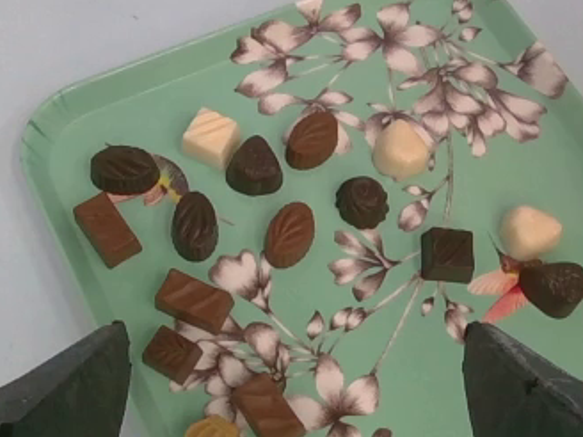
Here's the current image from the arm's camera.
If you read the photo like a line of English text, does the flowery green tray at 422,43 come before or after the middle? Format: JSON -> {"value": "after"}
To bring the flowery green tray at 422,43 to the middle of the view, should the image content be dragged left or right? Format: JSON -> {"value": "left"}
